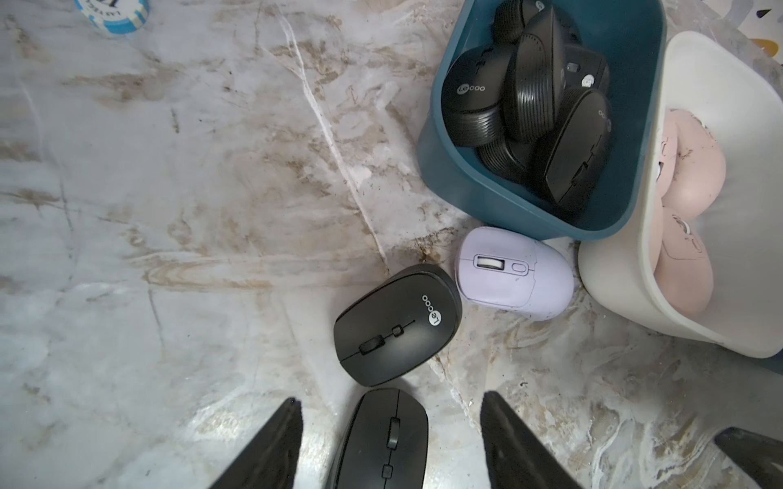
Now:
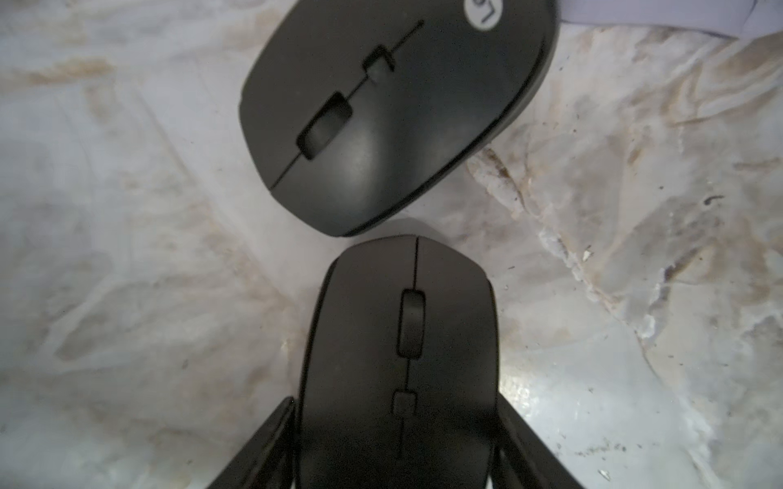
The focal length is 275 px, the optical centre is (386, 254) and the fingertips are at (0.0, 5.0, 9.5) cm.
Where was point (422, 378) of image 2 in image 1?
[395, 459]
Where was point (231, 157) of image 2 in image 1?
[317, 334]
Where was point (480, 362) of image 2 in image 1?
[419, 454]
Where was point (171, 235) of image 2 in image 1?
[278, 369]
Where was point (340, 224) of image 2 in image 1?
[369, 382]
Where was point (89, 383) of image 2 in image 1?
[209, 448]
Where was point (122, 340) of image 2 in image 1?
[236, 424]
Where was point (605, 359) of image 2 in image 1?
[475, 459]
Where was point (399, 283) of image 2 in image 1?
[389, 413]
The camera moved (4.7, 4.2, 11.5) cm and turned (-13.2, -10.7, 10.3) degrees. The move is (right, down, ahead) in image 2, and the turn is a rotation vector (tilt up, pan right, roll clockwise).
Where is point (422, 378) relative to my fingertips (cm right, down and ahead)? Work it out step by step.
Match in image 1: (395, 459)
Lens distortion: small
With the camera's turn undone = (395, 459) rotated by (13.2, 10.7, -10.3) degrees = (471, 370)
Disparity in x = 471 − 422 = 49 px
Pixels from centre = 471 − 386 = 85 px
Depth = (focal length × move right − pixels from centre × move ahead) ÷ disparity = (275 × 4.7 − 85 × 11.5) ÷ 49 = (1292.5 − 977.5) ÷ 49 = 315 ÷ 49 = 6.4 cm
Right of the camera ≈ 0.8 cm
Down from the camera ≈ 2.7 cm
Offset = (right, down, depth) − fingertips = (0.8, 2.7, 6.4) − (0.0, 5.0, 9.5) = (0.8, -2.3, -3.1) cm
If I closed now, would that point be between the fingertips? no
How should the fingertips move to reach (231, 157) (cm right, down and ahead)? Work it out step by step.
Match in image 1: (317, 334)
Lens distortion: small
With the camera's turn undone = (317, 334) rotated by (13.2, 10.7, -10.3) degrees = (380, 273)
Disparity in x = 380 − 231 = 149 px
Pixels from centre = 380 − 386 = -6 px
Depth = (focal length × move right − pixels from centre × move ahead) ÷ disparity = (275 × 4.7 − (-6) × 11.5) ÷ 149 = (1292.5 − (-69)) ÷ 149 = 1361.5 ÷ 149 = 9.1 cm
Right of the camera ≈ -5.2 cm
Down from the camera ≈ -3.0 cm
Offset = (right, down, depth) − fingertips = (-5.2, -3.0, 9.1) − (0.0, 5.0, 9.5) = (-5.2, -8.0, -0.4) cm
If I closed now, would that point be between the fingertips? no
